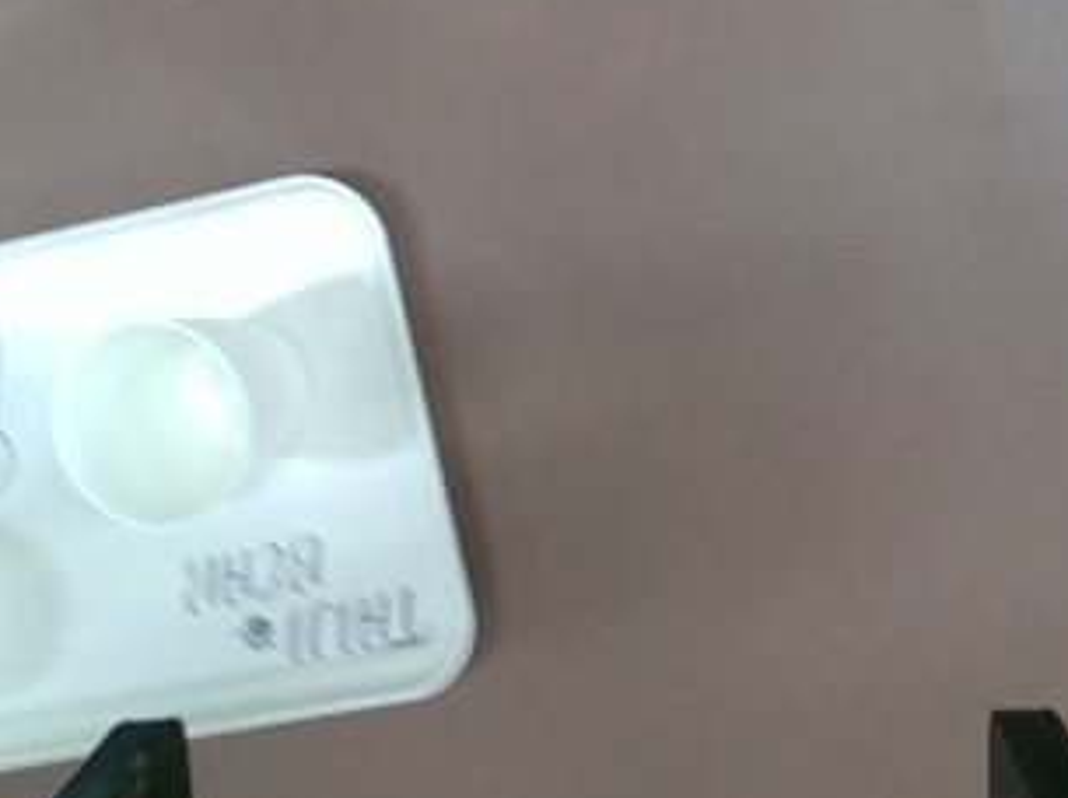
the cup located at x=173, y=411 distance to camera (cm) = 57
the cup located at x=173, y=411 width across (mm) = 97
